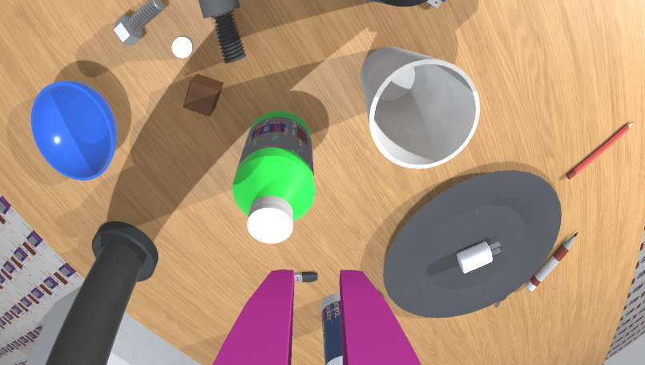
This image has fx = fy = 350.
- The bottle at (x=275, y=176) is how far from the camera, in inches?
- 9.1 in
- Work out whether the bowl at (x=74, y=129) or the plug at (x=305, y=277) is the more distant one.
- The plug
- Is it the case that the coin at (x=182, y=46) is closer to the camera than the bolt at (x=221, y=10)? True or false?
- False
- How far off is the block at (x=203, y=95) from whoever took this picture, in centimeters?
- 27.2 cm
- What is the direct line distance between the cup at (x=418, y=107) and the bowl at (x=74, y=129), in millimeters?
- 346 mm
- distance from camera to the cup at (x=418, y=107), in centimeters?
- 27.9 cm
